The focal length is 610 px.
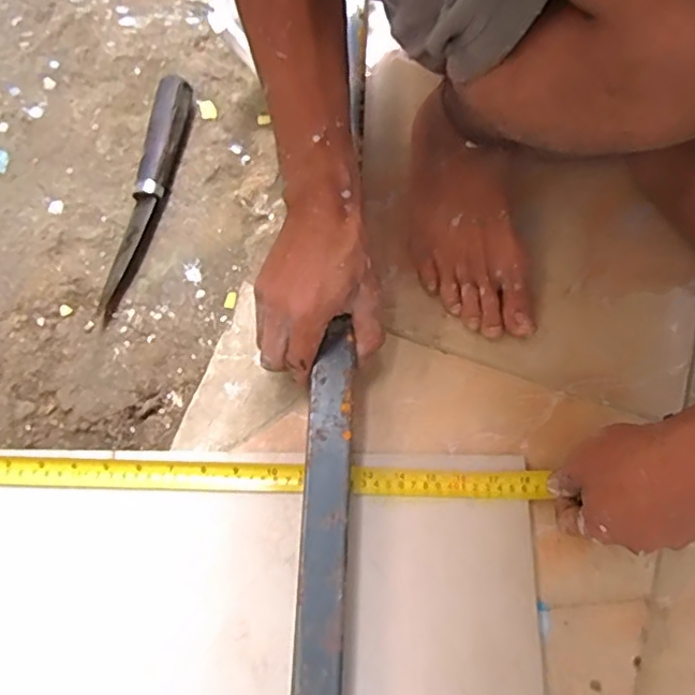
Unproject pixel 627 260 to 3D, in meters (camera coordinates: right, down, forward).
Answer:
(0.266, -0.083, 0.578)

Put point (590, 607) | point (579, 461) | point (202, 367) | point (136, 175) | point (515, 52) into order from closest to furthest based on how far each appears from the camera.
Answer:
1. point (515, 52)
2. point (579, 461)
3. point (590, 607)
4. point (202, 367)
5. point (136, 175)

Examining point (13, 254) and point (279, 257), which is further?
point (13, 254)

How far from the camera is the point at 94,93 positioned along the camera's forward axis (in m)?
0.639

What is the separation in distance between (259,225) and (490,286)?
0.717 feet

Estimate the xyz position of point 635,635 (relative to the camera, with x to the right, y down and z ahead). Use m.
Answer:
(0.224, 0.224, 0.466)

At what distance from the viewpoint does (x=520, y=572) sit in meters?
0.474

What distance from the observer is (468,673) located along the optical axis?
45.1cm

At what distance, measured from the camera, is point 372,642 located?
45.3 cm

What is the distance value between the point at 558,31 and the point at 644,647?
0.449m

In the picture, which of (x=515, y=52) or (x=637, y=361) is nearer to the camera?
(x=515, y=52)

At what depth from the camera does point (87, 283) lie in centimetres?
55.8

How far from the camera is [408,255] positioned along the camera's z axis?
0.556 metres

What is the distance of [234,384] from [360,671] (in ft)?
0.801

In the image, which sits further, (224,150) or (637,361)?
(224,150)

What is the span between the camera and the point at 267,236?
0.569m

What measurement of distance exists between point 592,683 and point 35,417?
489mm

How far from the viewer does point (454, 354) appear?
0.539 meters

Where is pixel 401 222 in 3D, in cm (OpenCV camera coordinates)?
(5.0, -11.5, 57.0)

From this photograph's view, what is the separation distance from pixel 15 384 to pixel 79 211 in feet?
0.559

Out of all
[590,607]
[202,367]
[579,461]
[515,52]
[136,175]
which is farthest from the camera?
[136,175]

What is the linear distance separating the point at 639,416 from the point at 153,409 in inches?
16.46

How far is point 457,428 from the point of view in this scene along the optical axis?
51.6 centimetres
